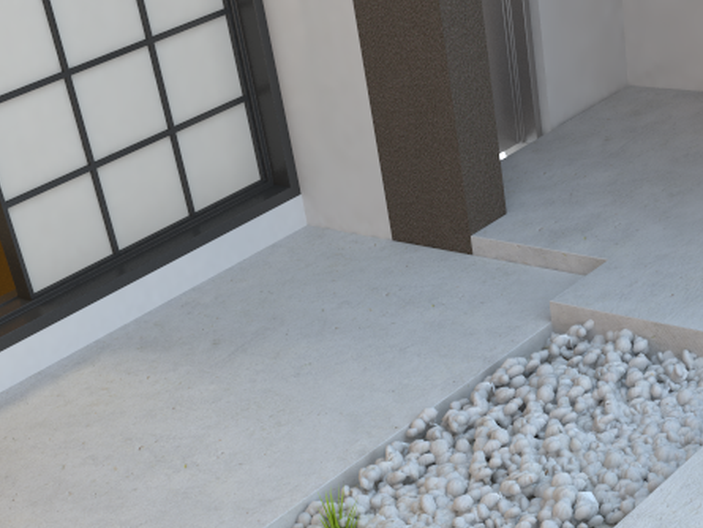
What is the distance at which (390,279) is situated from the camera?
13.2ft

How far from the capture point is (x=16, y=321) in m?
3.83

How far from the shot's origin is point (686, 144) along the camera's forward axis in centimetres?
445

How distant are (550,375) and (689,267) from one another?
1.86ft

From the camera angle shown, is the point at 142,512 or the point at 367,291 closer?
the point at 142,512

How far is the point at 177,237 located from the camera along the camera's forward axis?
4.21 metres

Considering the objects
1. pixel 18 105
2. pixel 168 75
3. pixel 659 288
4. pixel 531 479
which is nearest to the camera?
pixel 531 479

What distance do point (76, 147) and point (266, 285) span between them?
2.13 feet

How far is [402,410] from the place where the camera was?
329 cm

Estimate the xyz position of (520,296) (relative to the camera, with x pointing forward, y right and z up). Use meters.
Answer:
(3.77, 0.45, -0.09)

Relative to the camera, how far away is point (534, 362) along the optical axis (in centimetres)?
336

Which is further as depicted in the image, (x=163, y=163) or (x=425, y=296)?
(x=163, y=163)

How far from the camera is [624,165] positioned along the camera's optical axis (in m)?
4.38

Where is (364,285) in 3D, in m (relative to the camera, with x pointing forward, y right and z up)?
(4.01, 0.04, -0.06)

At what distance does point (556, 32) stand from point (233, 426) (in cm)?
204

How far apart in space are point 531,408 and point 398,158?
46.7 inches

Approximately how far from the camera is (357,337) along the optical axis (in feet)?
12.1

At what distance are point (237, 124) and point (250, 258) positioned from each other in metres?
0.41

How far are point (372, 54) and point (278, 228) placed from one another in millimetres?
674

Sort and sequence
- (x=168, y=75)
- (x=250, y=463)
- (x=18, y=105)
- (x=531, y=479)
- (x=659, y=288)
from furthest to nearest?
(x=168, y=75) > (x=18, y=105) > (x=659, y=288) > (x=250, y=463) > (x=531, y=479)

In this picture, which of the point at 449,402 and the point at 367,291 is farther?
the point at 367,291

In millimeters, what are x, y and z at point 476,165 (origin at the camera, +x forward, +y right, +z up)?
(4030, 354, 274)

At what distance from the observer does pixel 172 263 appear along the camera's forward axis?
163 inches
